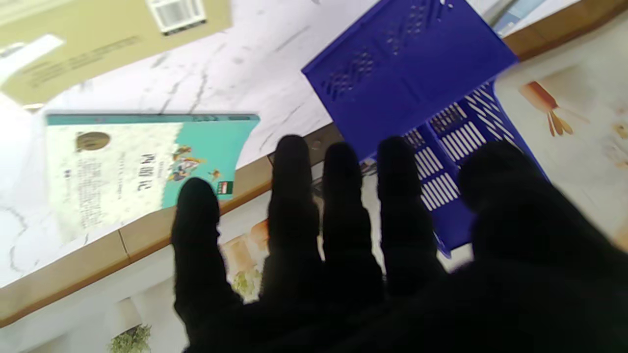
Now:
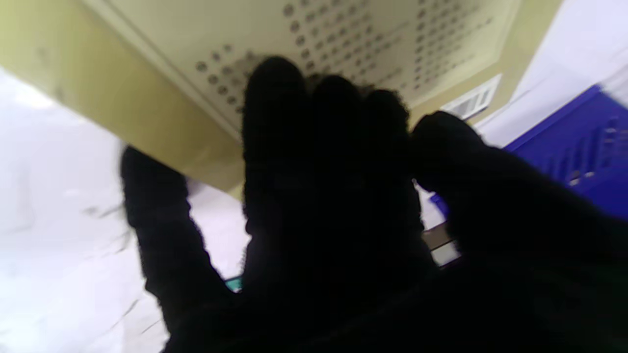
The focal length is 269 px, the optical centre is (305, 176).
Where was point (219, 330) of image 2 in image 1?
on the gripper
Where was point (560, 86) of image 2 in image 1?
out of view
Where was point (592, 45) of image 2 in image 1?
out of view
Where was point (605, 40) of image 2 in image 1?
out of view
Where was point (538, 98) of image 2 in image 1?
out of view
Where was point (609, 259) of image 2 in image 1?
on the gripper
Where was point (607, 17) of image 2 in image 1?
out of view
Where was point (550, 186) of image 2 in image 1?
on the gripper
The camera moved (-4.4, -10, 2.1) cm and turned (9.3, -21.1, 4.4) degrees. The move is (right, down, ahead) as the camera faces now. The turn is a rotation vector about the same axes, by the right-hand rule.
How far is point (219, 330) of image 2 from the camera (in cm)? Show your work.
Same point in image 1: it moves with the camera, so can't triangulate
Depth by eye: about 6.4 cm
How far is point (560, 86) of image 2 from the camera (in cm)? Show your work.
Same point in image 1: out of view, so can't triangulate
Depth by eye: about 20.3 cm
